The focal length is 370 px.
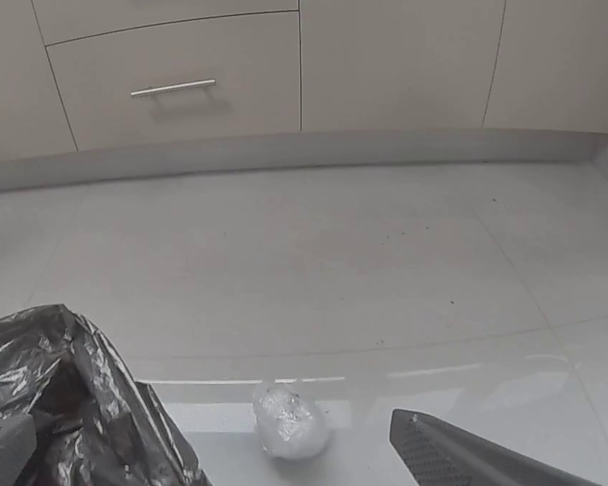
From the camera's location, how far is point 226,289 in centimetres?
55.4

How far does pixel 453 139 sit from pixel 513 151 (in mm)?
179

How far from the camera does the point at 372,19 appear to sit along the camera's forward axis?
1.924 ft

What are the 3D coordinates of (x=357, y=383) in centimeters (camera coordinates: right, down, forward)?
(7.0, 17.0, 45.2)

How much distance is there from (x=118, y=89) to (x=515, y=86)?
0.777m

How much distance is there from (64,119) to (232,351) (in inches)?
21.63

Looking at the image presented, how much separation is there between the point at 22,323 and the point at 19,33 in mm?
647

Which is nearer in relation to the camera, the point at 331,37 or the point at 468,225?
the point at 331,37

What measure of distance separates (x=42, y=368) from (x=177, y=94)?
60.3 cm

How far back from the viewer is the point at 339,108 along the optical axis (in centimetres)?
68.9

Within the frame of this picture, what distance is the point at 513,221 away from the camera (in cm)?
71.3

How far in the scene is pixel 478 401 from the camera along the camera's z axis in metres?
0.438

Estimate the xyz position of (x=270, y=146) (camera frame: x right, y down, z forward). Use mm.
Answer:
(-66, -205, 778)

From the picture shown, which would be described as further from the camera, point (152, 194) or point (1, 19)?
point (152, 194)

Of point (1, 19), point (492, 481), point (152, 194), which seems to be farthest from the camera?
point (152, 194)

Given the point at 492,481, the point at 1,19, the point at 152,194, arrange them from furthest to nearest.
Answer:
the point at 152,194
the point at 1,19
the point at 492,481

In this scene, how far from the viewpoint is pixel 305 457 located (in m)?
0.379

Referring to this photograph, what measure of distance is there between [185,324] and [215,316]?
4.3 cm

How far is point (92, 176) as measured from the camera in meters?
0.761

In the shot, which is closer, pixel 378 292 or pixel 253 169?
pixel 378 292

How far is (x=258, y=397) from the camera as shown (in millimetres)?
369

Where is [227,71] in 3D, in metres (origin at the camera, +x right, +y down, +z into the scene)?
(-0.123, -0.302, 0.610)

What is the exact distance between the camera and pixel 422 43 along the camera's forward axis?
62.5cm
